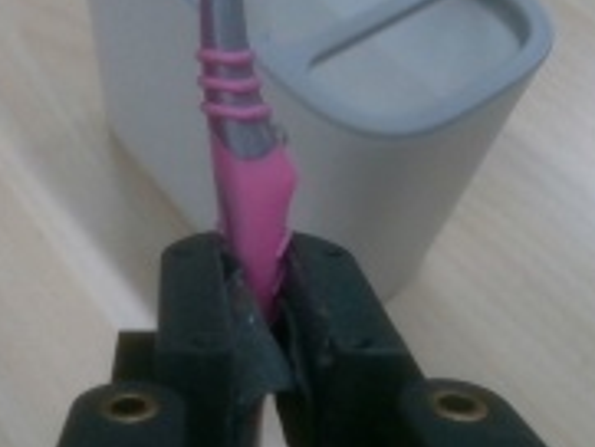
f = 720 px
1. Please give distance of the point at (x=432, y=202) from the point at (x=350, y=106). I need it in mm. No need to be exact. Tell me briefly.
I'd say 56 mm.
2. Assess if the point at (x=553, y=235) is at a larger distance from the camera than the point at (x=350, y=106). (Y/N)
Y
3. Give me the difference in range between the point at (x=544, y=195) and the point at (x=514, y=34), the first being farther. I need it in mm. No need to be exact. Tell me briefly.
Depth difference is 113 mm.
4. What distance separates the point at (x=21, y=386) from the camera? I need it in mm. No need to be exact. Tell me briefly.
Close to 236 mm.
